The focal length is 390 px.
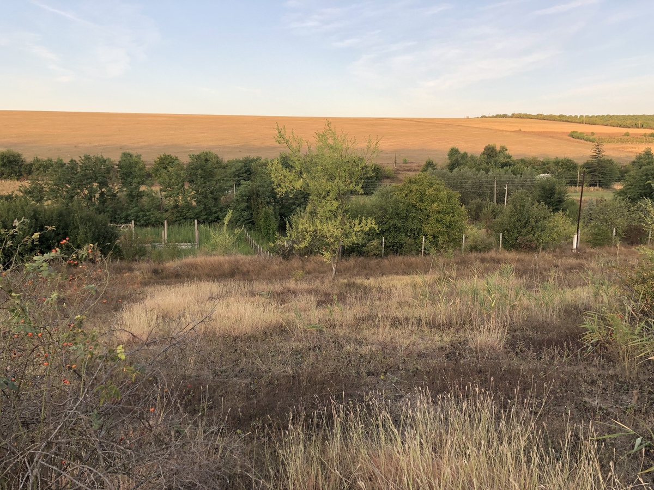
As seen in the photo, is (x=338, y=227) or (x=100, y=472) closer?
(x=100, y=472)

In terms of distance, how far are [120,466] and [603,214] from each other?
29.8 metres

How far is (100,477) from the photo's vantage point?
219 cm

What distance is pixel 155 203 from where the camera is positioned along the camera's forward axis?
28.0m

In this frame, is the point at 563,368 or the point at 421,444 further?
the point at 563,368

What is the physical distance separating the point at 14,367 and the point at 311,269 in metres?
14.8

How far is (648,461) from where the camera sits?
115 inches

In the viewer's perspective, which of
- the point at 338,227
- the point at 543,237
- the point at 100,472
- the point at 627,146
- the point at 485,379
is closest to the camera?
the point at 100,472

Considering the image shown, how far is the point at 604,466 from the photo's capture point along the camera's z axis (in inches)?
114

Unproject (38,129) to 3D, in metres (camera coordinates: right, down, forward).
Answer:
(-41.22, -16.54, 56.22)

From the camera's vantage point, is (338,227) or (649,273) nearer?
(649,273)

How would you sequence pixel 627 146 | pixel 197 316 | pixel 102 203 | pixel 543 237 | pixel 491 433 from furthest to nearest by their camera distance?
1. pixel 627 146
2. pixel 102 203
3. pixel 543 237
4. pixel 197 316
5. pixel 491 433

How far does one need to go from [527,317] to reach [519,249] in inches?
676

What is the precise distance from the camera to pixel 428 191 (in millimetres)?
21344

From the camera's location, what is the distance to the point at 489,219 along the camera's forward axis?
33.6m

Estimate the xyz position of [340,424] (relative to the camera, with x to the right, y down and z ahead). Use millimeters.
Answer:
(111, 1492, 3260)

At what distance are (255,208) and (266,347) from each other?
24.4 meters

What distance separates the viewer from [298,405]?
3830 mm

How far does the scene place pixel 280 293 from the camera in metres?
10.5

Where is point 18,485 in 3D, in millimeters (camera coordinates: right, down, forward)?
(-1716, 1337, 2188)

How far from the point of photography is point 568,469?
2566mm

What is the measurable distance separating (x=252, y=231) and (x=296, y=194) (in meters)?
4.45

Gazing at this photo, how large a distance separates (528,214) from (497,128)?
203ft
